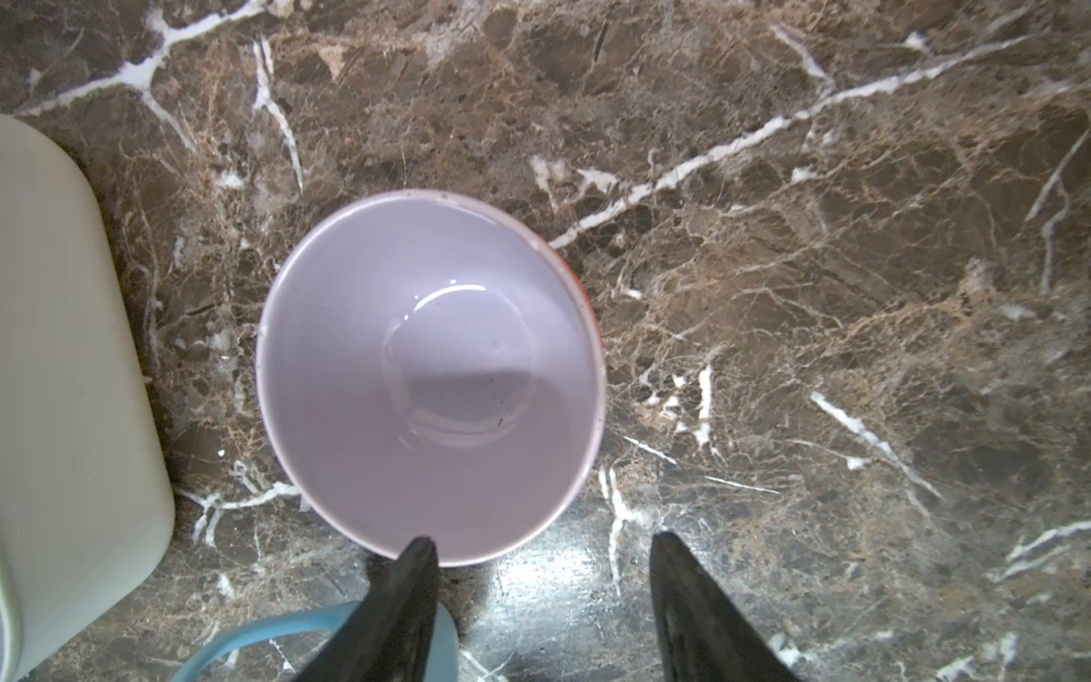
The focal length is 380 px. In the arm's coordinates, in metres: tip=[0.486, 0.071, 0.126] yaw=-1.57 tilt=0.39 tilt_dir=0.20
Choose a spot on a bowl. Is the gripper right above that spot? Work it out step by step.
Bowl: at (433, 367)
Going straight down, the gripper lands at: (548, 492)
Error right in the image ≈ -0.055 m
Error up in the image ≈ 0.030 m
Image right, in the arm's axes = (cos(yaw), sin(yaw)) = (cos(-1.57), sin(-1.57)) = (0.001, -1.000)
Image up, in the arm's axes = (-sin(yaw), cos(yaw)) = (1.000, 0.001)
Move = error right × image right + error up × image up = -0.055 × (0.001, -1.000) + 0.030 × (1.000, 0.001) = (0.030, 0.055) m
New position = tip + move = (0.486, 0.071) + (0.030, 0.055) = (0.516, 0.126) m
Distance to move = √(0.030² + 0.055²) = 0.063 m
Lined up (within 0.02 m)? 0.063 ≥ 0.02, so no
